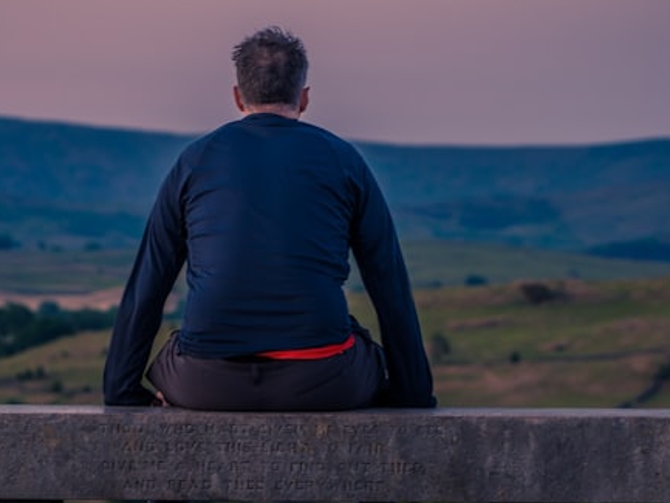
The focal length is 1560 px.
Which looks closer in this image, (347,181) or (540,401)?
(347,181)

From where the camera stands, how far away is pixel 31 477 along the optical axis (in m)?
7.28

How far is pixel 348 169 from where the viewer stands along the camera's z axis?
24.4 ft

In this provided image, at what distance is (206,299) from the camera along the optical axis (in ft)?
23.8

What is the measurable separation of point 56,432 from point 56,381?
232 feet

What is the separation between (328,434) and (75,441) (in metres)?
1.19

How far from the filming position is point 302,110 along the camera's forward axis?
25.1ft

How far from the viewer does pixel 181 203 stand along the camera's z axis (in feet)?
24.5

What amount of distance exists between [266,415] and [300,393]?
0.19m

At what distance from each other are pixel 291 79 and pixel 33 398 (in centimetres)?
6859

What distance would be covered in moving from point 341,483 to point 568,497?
3.49 ft

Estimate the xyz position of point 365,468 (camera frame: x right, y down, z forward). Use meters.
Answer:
(0.14, 1.01, 7.30)

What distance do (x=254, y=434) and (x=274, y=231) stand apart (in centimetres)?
95

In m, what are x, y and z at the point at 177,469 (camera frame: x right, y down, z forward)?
(-0.74, 1.02, 7.28)

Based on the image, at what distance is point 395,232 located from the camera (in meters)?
7.82

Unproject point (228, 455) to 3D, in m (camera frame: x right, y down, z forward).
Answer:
(-0.50, 0.95, 7.26)

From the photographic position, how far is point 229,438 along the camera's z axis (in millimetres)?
7259

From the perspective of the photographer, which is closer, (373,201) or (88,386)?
(373,201)

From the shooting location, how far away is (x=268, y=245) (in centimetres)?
722

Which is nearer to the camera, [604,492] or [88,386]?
[604,492]

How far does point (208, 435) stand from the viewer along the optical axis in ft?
23.8
